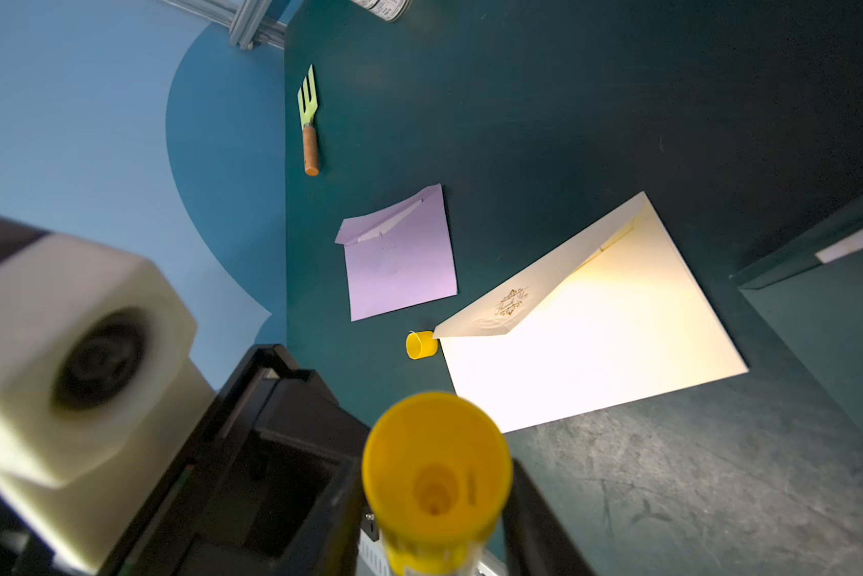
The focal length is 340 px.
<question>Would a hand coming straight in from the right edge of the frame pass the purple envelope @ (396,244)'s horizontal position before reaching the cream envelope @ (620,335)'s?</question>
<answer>No.</answer>
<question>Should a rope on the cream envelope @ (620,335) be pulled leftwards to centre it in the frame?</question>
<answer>Yes.</answer>
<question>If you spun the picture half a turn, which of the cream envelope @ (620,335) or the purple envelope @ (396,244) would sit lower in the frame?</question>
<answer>The purple envelope.</answer>
